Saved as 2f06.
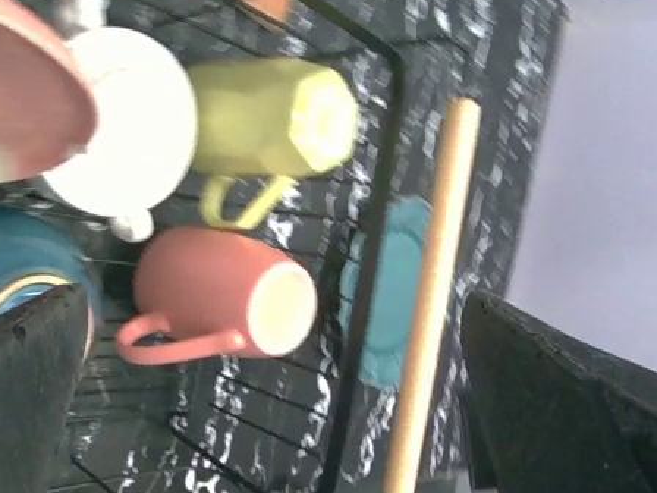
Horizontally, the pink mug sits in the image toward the left.
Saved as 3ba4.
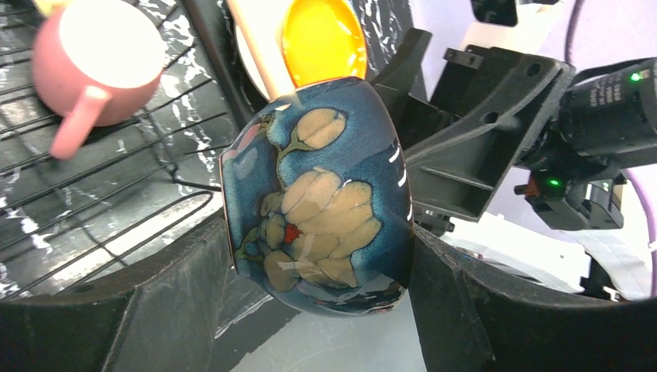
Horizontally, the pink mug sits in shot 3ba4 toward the left.
